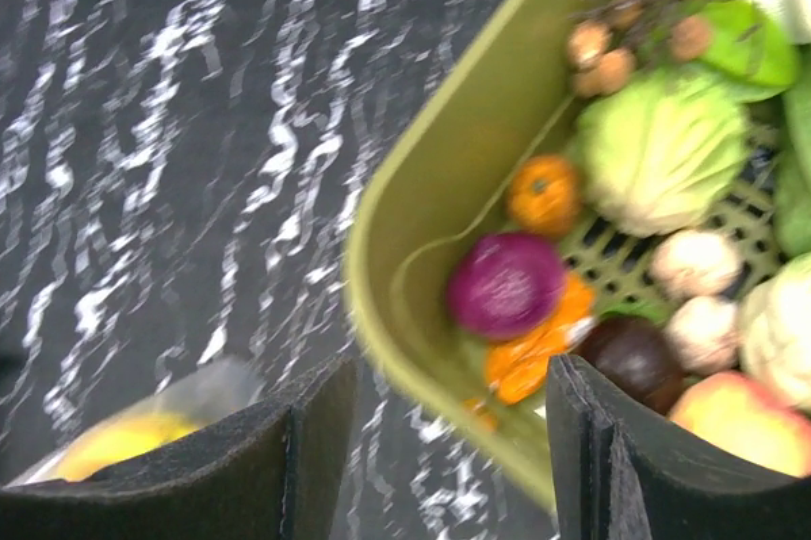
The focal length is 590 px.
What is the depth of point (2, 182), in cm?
54.4
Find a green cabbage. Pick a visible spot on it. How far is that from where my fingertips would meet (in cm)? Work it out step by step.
Where the fingertips would meet: pixel (448, 364), depth ≈ 14.9 cm
Green cabbage: pixel (661, 138), depth ≈ 31.8 cm
Ahead = object depth - fingertip depth = 31.8 - 14.9 = 16.9 cm
Right of the fingertips ≈ 10.6 cm
Down from the fingertips ≈ -10.3 cm
Total distance = √(ahead² + right² + down²) = √(16.9² + 10.6² + (-10.3)²) = 22.5 cm
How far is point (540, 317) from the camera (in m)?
0.346
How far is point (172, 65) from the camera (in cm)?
53.7
